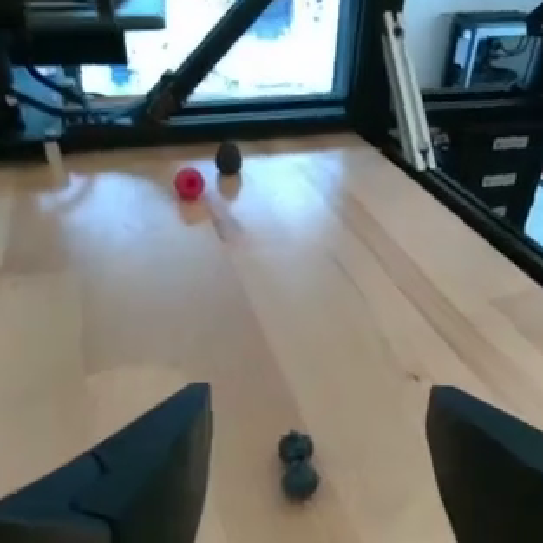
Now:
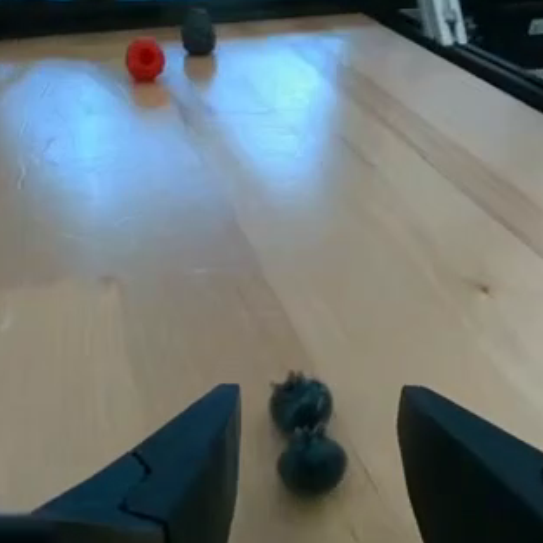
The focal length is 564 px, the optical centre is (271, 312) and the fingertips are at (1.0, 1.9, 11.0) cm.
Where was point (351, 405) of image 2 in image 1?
[327, 451]
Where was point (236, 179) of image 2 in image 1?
[256, 285]
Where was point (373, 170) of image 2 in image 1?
[351, 282]
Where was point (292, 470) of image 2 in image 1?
[289, 485]
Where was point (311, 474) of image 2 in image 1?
[299, 488]
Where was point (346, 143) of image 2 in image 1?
[334, 259]
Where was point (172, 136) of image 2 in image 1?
[210, 248]
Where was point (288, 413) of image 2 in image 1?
[289, 453]
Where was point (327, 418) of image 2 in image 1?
[310, 457]
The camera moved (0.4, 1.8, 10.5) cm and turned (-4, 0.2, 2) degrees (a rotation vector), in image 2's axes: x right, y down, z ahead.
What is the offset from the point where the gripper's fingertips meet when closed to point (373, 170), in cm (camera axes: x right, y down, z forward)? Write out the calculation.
In image 1: (351, 282)
Lens distortion: small
Corrected for the turn = (351, 282) rotated by (4, -0.2, -2) degrees = (348, 240)
Shift in y = 240 - 170 = 70 px
Pixels from centre = 240 - 312 = -72 px
Depth = (focal length × move down - pixels from centre × move ahead) / shift = (564 × 1.8 - (-72) × 10.5) / 70 = (1015.2 - (-756)) / 70 = 1771.2 / 70 = 25.3 cm
Right of the camera = (x - centre x) × depth / focal length = (373 - 271) × 25.3 / 564 = 4.6 cm
Down from the camera = (y - centre y) × depth / focal length = (170 - 312) × 25.3 / 564 = -6.4 cm
From the fingertips = (right, down, depth) - fingertips = (4.6, -6.4, 25.3) - (1.0, 1.9, 11.0) = (3.6, -8.3, 14.3) cm
If I closed now, would that point be between the fingertips? no
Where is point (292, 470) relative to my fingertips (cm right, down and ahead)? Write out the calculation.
In image 1: (289, 485)
Lens distortion: small
Corrected for the turn = (289, 485) rotated by (4, -0.2, -2) degrees = (292, 442)
Shift in y = 442 - 470 = -28 px
Pixels from centre = 442 - 312 = 130 px
Depth = (focal length × move down - pixels from centre × move ahead) / shift = (564 × 1.8 - 130 × 10.5) / (-28) = (1015.2 - 1365) / (-28) = -349.8 / (-28) = 12.5 cm
Right of the camera = (x - centre x) × depth / focal length = (292 - 271) × 12.5 / 564 = 0.5 cm
Down from the camera = (y - centre y) × depth / focal length = (470 - 312) × 12.5 / 564 = 3.5 cm
From the fingertips = (right, down, depth) - fingertips = (0.5, 3.5, 12.5) - (1.0, 1.9, 11.0) = (-0.5, 1.6, 1.5) cm
If I closed now, would that point be between the fingertips? maybe
